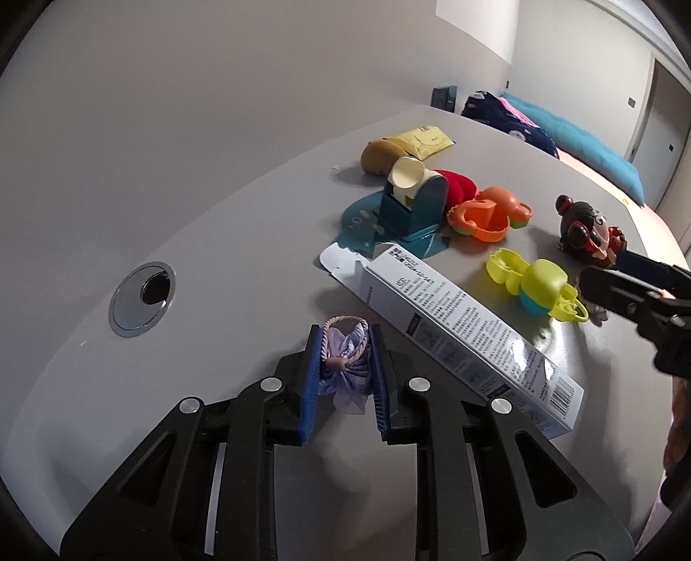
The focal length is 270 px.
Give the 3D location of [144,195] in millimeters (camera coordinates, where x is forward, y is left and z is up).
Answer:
(151, 154, 61)

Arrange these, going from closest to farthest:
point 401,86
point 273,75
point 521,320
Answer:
point 521,320, point 273,75, point 401,86

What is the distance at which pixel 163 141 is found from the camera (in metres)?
0.144

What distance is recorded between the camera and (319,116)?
0.879 ft

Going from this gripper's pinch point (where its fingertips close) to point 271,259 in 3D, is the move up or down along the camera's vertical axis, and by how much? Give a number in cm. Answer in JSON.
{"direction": "up", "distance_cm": 4.6}

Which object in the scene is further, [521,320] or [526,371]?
[521,320]

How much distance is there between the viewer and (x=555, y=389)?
9.2 cm

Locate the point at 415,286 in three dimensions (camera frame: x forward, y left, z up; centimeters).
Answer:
(13.2, -3.4, -0.5)

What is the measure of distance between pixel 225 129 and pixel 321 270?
148mm

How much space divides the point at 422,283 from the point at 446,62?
0.642 m

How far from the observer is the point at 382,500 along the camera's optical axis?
88 millimetres

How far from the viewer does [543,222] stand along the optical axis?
223mm

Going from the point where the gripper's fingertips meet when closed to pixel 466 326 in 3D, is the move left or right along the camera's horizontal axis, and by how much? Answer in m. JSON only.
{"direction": "right", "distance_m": 0.056}

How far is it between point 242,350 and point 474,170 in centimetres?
30.6

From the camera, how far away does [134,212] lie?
150mm

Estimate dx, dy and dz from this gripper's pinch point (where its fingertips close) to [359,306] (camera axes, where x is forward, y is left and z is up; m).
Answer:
(0.025, -0.007, 0.017)

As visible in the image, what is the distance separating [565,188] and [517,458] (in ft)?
1.370

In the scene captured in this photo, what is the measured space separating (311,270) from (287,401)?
107mm

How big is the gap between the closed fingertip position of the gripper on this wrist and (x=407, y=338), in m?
0.034

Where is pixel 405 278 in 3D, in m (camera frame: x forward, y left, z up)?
(0.135, -0.030, -0.001)

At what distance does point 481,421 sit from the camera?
0.206 ft

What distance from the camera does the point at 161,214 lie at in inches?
6.81

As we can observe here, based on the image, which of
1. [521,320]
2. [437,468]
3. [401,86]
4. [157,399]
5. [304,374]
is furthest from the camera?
[401,86]

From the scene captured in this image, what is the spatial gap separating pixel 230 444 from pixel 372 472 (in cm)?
7.8

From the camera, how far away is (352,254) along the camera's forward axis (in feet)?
0.587

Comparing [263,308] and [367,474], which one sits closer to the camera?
[367,474]

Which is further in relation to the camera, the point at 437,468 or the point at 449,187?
the point at 449,187
